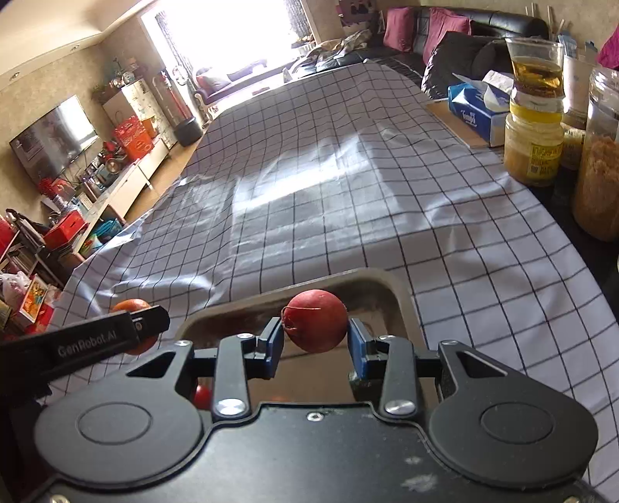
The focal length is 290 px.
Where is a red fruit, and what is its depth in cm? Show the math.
Pixel: (315, 321)
Edges: (290, 299), (341, 341)
Apparent size = sqrt((341 - 290)**2 + (341 - 299)**2) = 66 px
True size ~ 3.1 cm
Depth = focal length * true size / apparent size = 290 * 3.1 / 66 = 13.6 cm
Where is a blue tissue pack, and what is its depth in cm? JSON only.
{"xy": [474, 112], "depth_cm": 38.0}
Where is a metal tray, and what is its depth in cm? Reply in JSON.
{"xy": [387, 286], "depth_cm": 25.2}
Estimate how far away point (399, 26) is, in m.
2.28
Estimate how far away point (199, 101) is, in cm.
363.9
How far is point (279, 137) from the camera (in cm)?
61.9
